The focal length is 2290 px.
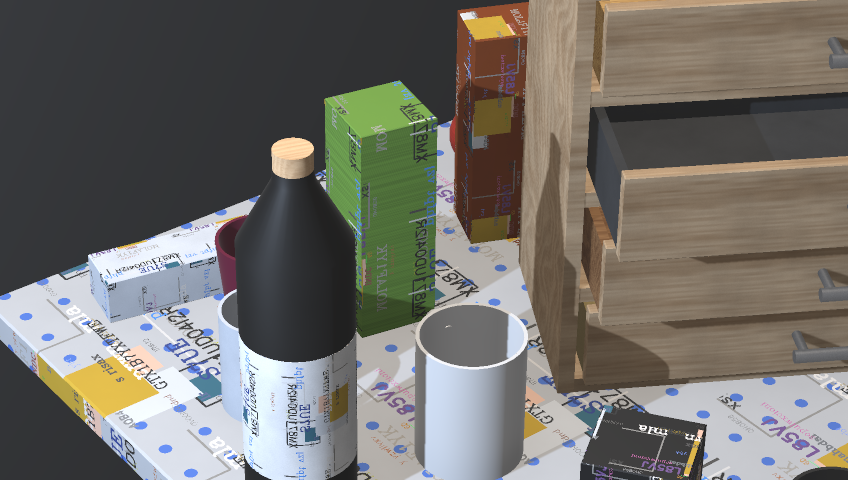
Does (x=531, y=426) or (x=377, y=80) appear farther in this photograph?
(x=377, y=80)

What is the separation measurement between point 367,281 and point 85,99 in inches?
13.63

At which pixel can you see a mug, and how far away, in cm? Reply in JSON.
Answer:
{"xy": [470, 401], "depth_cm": 175.3}

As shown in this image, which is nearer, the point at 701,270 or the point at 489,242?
the point at 701,270

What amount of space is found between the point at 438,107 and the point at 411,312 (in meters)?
0.458

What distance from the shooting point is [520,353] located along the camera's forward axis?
69.00 inches

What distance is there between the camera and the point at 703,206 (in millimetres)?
1688

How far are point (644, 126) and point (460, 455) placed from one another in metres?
0.313

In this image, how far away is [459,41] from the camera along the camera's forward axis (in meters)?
2.016

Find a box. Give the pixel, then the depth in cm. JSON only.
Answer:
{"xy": [386, 200], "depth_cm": 189.0}

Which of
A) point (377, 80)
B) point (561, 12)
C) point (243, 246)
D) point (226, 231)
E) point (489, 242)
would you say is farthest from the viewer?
point (377, 80)

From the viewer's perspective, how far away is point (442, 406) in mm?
1763

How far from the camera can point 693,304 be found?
1.793 metres

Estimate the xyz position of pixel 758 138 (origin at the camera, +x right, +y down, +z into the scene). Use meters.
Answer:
(0.271, -0.082, 1.853)

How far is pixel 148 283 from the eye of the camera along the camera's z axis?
1.967 m

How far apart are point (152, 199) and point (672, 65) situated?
656 mm

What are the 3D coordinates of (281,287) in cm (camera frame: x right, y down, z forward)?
(-10.2, 3.4, 163.4)

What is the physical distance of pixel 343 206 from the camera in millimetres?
1918

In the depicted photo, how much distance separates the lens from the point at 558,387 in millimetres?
1892
